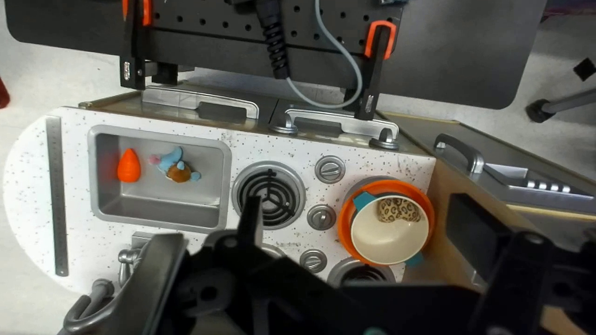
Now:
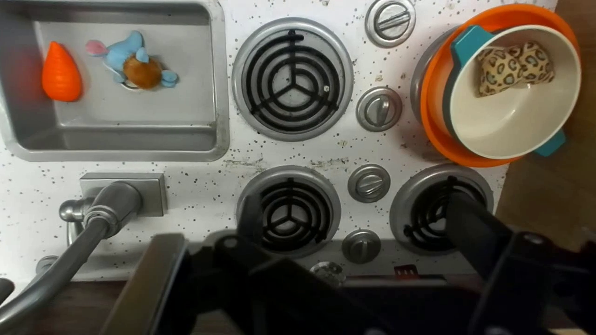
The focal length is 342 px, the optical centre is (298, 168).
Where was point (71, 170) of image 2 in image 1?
[126, 229]
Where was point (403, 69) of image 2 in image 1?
[337, 196]
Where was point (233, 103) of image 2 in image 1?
[231, 202]
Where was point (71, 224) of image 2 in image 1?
[123, 264]
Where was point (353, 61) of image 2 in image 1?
[306, 188]
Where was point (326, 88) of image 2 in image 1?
[287, 203]
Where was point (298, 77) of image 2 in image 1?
[271, 194]
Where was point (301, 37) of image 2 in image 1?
[275, 174]
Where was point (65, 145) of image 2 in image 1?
[123, 210]
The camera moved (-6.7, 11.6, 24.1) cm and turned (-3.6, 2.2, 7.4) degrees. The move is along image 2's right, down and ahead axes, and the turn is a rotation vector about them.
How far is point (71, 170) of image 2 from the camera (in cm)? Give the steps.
Match in image 1: (126, 229)
Lens distortion: small
Corrected for the turn = (126, 229) rotated by (3.6, -2.2, -7.4) degrees = (119, 231)
Shift in y = 231 - 170 = 61 px
Pixels from centre = 231 - 168 = 63 px
Depth = (focal length * move down - pixels from centre * move ahead) / shift = (342 * 11.6 - 63 * 24.1) / 61 = (3967.2 - 1518.3) / 61 = 2448.9 / 61 = 40.1 cm
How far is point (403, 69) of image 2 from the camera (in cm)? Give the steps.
Match in image 1: (337, 196)
Lens distortion: small
Corrected for the turn = (337, 196) rotated by (3.6, -2.2, -7.4) degrees = (326, 170)
Shift in y = 170 - 69 = 101 px
Pixels from centre = 170 - 168 = 2 px
Depth = (focal length * move down - pixels from centre * move ahead) / shift = (342 * 11.6 - 2 * 24.1) / 101 = (3967.2 - 48.2) / 101 = 3919 / 101 = 38.8 cm
